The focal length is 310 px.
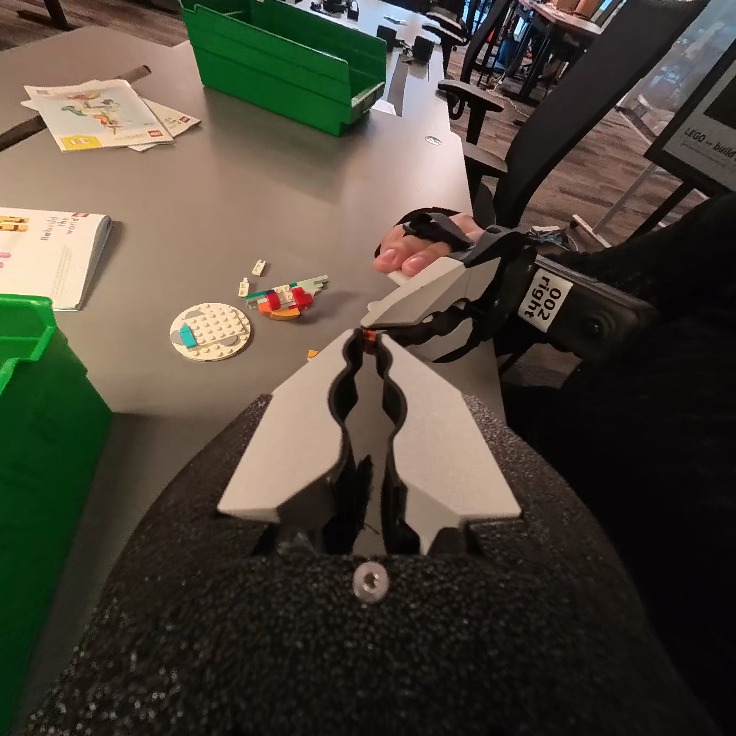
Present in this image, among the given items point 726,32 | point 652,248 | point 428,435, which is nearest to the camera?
point 428,435

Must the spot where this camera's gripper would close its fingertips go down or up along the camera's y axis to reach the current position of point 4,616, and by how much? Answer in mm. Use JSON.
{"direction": "down", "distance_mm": 120}

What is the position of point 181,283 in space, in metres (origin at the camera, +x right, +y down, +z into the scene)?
(-0.180, -0.082, 0.298)

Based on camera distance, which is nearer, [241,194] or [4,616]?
[4,616]

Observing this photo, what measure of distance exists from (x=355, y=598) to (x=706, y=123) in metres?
1.035

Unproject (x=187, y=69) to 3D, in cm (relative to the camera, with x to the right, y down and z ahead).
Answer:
(-33.7, -55.7, 57.6)

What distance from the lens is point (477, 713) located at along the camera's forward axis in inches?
1.50

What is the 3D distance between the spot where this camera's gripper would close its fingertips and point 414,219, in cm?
9.0

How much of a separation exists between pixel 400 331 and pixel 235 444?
10.0 centimetres

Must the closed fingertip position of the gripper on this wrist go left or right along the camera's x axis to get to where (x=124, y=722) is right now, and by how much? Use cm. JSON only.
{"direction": "left", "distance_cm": 2.9}

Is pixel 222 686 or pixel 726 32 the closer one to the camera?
pixel 222 686

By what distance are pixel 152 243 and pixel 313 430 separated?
345 mm

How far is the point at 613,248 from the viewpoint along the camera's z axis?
32.0 cm

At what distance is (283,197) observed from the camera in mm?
412

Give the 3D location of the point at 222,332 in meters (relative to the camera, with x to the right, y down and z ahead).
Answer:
(-0.126, -0.031, 0.267)

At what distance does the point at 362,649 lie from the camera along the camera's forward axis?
43 mm

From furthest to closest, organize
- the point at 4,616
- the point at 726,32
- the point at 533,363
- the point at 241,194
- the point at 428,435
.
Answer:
the point at 726,32, the point at 533,363, the point at 241,194, the point at 4,616, the point at 428,435

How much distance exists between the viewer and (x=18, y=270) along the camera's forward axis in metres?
0.259

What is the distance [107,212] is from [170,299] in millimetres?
148

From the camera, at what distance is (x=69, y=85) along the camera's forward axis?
0.455 metres

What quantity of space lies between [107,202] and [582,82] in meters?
1.156

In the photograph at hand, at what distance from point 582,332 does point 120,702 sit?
0.250 meters

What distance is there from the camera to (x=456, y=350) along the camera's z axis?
0.220 m

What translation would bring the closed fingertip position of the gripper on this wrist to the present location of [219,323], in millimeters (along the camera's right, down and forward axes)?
(-132, -24, 121)

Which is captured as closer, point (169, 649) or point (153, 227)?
point (169, 649)

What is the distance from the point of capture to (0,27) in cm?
213.5

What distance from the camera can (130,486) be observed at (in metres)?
0.199
